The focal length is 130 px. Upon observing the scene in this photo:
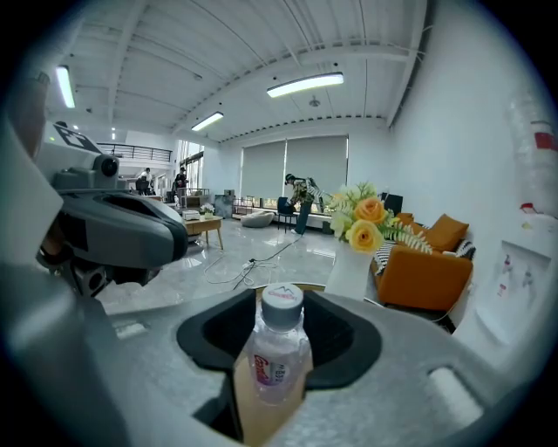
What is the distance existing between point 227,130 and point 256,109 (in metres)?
1.519

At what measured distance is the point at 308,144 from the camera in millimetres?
3338

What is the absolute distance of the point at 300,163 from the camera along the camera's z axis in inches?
139.42

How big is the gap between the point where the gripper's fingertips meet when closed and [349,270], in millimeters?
185

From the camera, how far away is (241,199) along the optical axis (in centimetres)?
461.9

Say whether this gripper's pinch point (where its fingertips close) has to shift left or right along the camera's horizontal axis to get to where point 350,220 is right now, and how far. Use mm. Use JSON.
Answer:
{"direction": "right", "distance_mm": 118}

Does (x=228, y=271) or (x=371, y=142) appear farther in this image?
(x=371, y=142)

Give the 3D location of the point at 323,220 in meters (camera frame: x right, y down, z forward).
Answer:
(1.186, -0.092, 3.474)

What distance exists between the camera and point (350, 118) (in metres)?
2.587

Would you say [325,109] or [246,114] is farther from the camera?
[246,114]

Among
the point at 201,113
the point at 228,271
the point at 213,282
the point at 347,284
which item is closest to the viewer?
the point at 347,284

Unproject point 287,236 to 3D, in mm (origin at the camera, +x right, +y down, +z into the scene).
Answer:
(155, 273, 2887)

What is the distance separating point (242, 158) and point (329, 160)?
297.6 centimetres

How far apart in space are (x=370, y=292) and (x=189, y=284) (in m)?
1.676

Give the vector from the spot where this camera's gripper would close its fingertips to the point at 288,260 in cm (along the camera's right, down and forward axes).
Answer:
(11.1, 43.3, 159.1)

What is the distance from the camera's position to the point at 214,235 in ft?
8.225

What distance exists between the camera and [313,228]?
3.655 meters

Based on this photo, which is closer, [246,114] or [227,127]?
[246,114]

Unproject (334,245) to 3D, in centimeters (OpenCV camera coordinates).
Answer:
(105.3, 42.7, 243.7)

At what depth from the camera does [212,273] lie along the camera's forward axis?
4.005ft

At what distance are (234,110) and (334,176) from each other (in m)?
3.033

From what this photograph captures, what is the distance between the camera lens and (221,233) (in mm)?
2664

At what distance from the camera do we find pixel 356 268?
8.56 inches

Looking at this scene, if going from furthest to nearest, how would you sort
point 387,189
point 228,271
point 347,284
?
point 387,189, point 228,271, point 347,284

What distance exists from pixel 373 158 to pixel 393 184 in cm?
79.1

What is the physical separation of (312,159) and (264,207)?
6.938 ft

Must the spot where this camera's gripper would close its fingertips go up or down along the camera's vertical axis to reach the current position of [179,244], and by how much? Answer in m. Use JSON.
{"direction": "up", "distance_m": 0.041}
